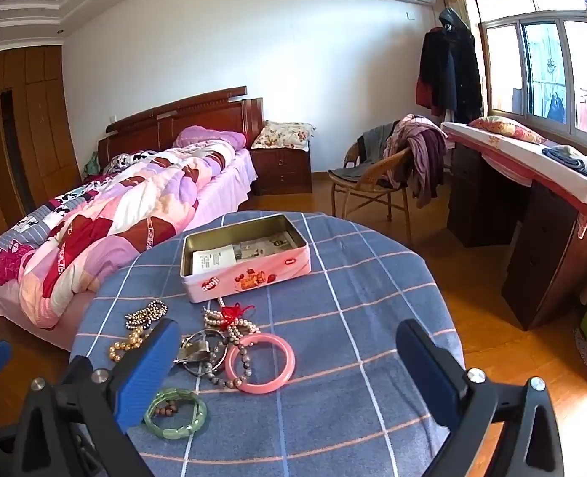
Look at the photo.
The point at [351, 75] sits 7.1 feet from the camera.
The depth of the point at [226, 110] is 7.2 feet.
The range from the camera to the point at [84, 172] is 8.0 feet.
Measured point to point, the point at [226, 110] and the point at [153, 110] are 2.9 feet apart.
